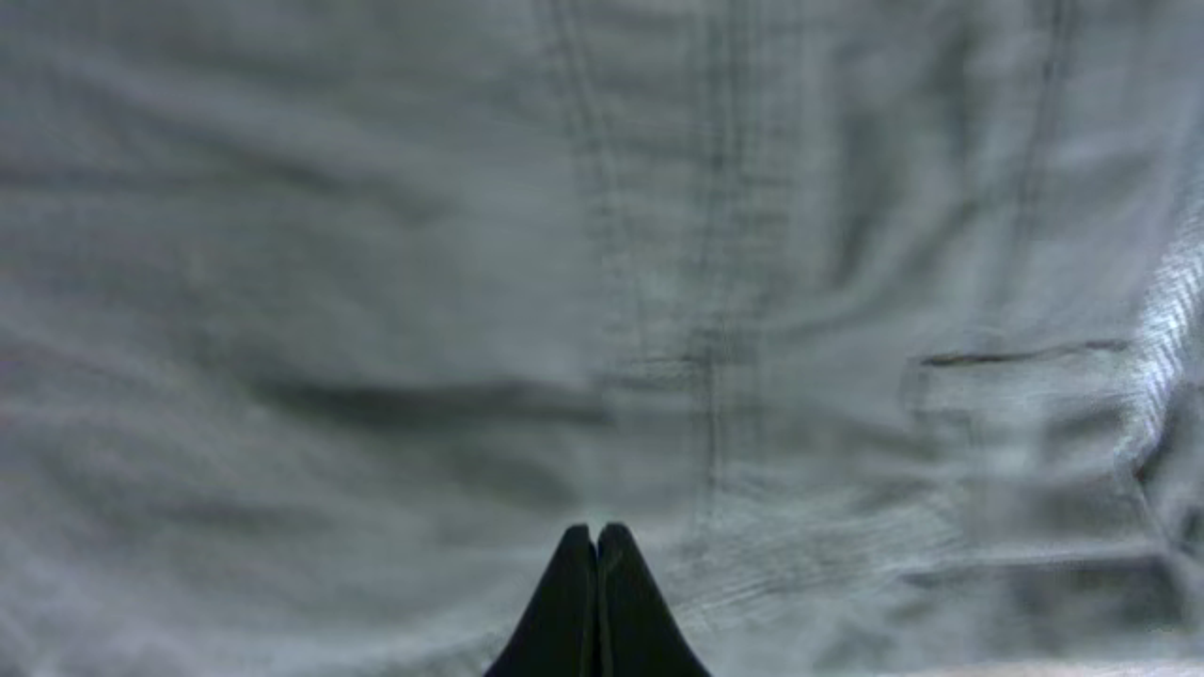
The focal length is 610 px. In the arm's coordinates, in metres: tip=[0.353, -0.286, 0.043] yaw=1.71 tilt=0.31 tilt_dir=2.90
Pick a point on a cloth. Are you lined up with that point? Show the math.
Cloth: pixel (712, 271)
Where the gripper would land: (578, 463)
Offset right in the picture ≈ 0.027 m
Offset up in the picture ≈ 0.042 m
Picture right, in the arm's axes = (cos(yaw), sin(yaw)) = (cos(1.71), sin(1.71)) = (-0.139, 0.990)
Picture up, in the arm's axes = (-sin(yaw), cos(yaw)) = (-0.990, -0.139)
Move = offset right · picture right + offset up · picture up = 0.027 · (-0.139, 0.990) + 0.042 · (-0.990, -0.139) = (-0.045, 0.021) m
Target = tip + move = (0.353, -0.286) + (-0.045, 0.021) = (0.308, -0.265) m
Length of the move = √((-0.045)² + 0.021²) = 0.050 m
Lined up (within 0.02 m)? 0.050 ≥ 0.02, so no
